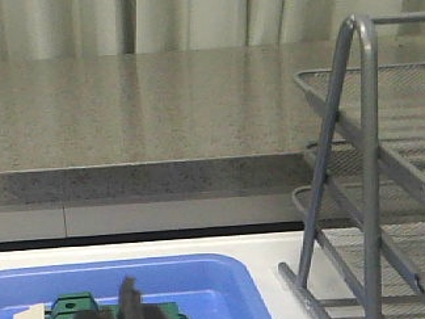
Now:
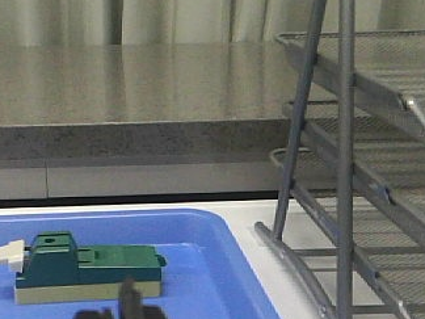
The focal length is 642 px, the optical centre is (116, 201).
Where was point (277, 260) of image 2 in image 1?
[302, 309]
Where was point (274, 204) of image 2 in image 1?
[298, 241]
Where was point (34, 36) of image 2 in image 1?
[47, 48]
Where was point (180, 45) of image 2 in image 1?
[195, 52]
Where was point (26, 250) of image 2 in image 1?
[47, 314]
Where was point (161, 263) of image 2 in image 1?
out of view
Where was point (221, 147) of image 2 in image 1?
[240, 183]
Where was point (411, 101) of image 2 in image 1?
out of view
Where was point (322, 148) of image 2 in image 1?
[346, 207]
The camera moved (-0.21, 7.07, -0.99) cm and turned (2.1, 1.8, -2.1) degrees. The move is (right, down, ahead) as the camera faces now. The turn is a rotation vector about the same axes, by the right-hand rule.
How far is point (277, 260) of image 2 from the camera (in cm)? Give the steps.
Match in image 1: (302, 309)
Lens distortion: small
With the camera's turn undone = (302, 309) rotated by (-2.1, -1.8, 2.1) degrees = (277, 339)
Disparity in y = 339 - 260 = 79 px
Pixels from centre = 339 - 201 = 138 px
Depth = (focal length * move down - pixels from centre * move ahead) / disparity = (642 * 7.07 - 138 * (-0.99)) / 79 = (4538.94 - (-136.62)) / 79 = 4675.56 / 79 = 59.2 cm
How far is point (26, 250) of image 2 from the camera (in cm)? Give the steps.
Match in image 1: (47, 314)
Lens distortion: small
With the camera's turn undone = (47, 314) rotated by (-2.1, -1.8, 2.1) degrees = (21, 336)
Disparity in y = 336 - 250 = 86 px
Pixels from centre = 336 - 201 = 135 px
Depth = (focal length * move down - pixels from centre * move ahead) / disparity = (642 * 7.07 - 135 * (-0.99)) / 86 = (4538.94 - (-133.65)) / 86 = 4672.59 / 86 = 54.3 cm
